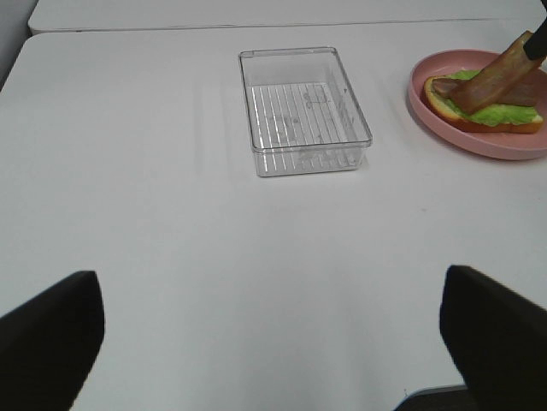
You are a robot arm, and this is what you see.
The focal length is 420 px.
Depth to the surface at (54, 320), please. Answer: 9.5cm
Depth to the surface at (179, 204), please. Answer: 45.3cm
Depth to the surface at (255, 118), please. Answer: 55.0cm
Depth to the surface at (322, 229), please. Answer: 43.6cm
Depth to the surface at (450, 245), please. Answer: 42.8cm
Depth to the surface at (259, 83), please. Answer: 59.7cm
